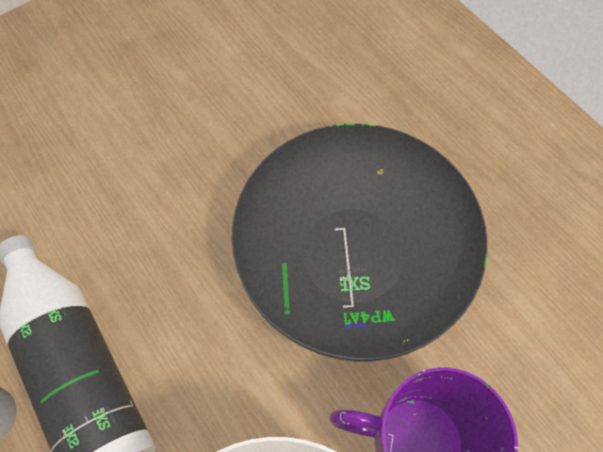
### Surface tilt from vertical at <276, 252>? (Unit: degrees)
64°

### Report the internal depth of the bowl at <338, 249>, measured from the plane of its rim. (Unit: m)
0.058 meters

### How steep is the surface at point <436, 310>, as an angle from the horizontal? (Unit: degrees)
37°

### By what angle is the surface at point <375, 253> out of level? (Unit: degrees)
0°

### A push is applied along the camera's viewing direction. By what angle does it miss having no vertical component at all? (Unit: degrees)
66°

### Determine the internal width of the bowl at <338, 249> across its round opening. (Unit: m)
0.222 meters

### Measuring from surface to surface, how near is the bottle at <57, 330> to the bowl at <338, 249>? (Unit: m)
0.124 meters

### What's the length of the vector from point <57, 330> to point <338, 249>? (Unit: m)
0.260 meters

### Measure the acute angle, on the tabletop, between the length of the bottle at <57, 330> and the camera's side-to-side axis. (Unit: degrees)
58°

